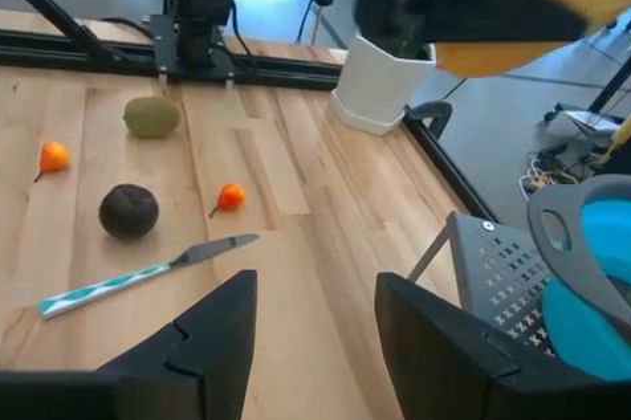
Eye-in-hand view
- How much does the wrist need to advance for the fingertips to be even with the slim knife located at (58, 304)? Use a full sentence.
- Ignoring sideways offset, the slim knife located at (58, 304) is ahead of the fingertips along the gripper's axis by 22.6 cm.
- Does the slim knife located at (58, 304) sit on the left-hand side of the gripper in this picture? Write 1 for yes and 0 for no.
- 1
